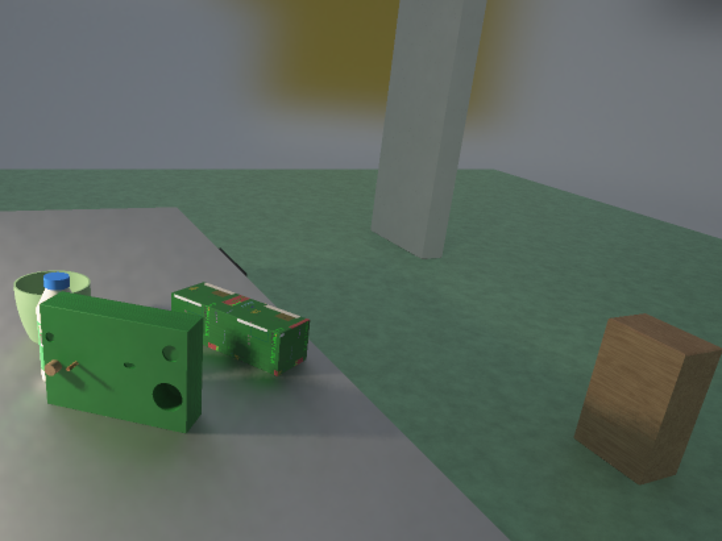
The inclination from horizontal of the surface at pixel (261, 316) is 0°.
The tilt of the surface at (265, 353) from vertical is 0°.
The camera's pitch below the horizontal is 18°.
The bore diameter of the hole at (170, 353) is 2.0 cm.
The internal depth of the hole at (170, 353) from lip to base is 0.3 cm.
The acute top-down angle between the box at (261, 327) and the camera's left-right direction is 31°.
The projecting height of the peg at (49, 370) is 1.3 cm.
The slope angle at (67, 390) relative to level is 90°.
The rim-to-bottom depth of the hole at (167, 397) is 3.5 cm.
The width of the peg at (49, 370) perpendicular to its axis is 1.5 cm.
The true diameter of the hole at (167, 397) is 3.7 cm.
